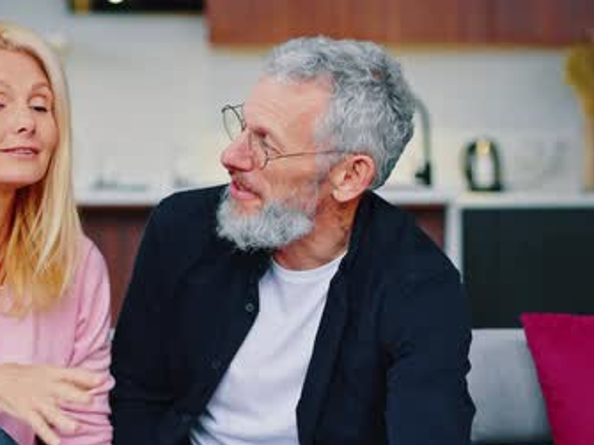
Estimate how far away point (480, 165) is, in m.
5.895
